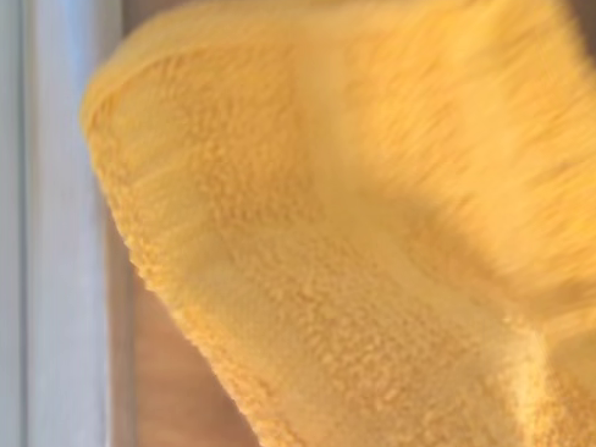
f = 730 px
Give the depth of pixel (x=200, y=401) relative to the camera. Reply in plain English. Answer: From the lens, pixel (x=200, y=401) is about 202 mm away.
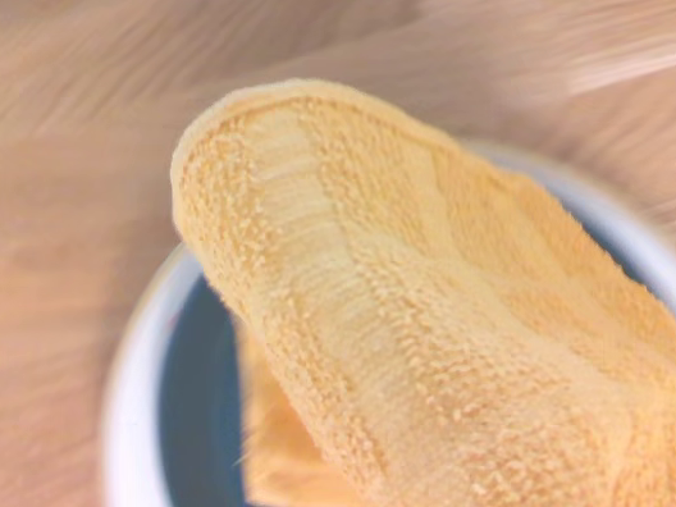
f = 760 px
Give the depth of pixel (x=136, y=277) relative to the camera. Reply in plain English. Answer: From the lens, pixel (x=136, y=277) is about 339 mm away.
